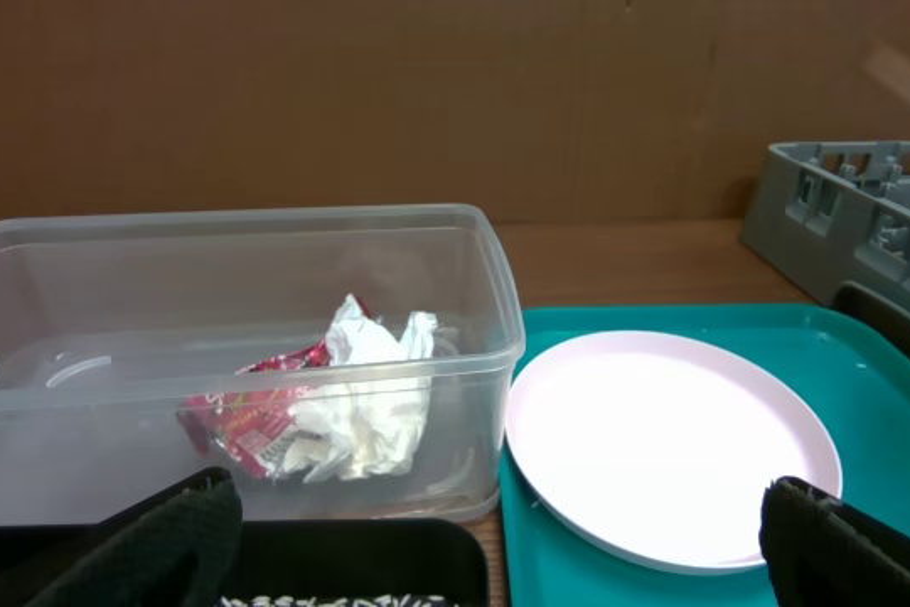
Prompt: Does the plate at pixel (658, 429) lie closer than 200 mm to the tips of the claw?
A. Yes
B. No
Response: B. No

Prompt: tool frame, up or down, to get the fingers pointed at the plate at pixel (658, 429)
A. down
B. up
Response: A. down

